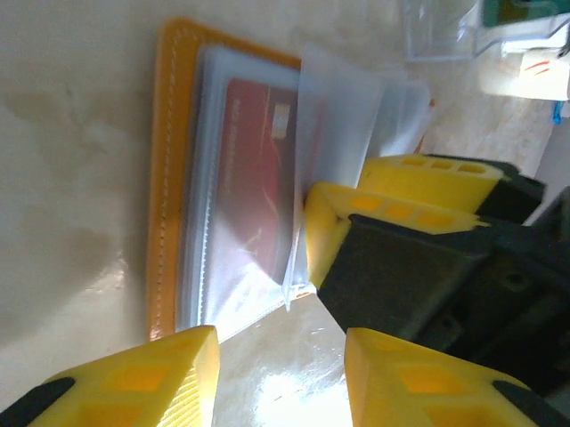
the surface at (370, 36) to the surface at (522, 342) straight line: 12.8 centimeters
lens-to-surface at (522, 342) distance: 9.2 centimeters
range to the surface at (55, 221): 8.7 centimeters
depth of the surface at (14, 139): 7.6 centimeters
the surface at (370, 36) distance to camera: 15.0 centimeters
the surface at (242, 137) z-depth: 10.8 centimeters
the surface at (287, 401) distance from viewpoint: 20.2 centimeters
